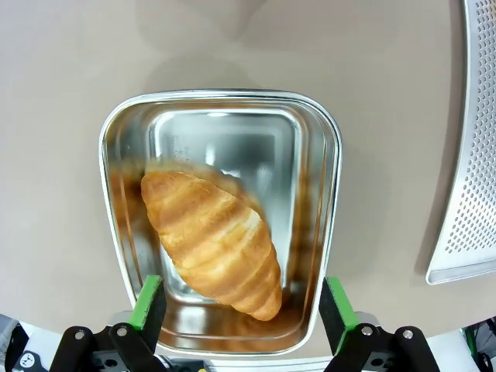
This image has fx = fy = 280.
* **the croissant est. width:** 6.8 cm
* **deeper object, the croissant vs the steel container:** the croissant
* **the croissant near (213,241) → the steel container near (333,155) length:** 8.9 cm
